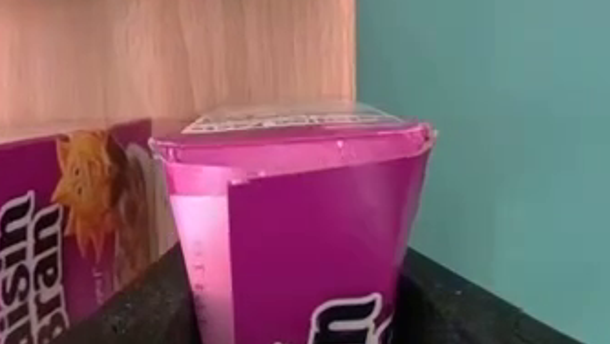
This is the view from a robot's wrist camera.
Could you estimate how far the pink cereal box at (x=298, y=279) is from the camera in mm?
About 79 millimetres.

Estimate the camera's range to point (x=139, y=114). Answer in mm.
About 205 millimetres.

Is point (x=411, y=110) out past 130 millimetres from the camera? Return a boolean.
True

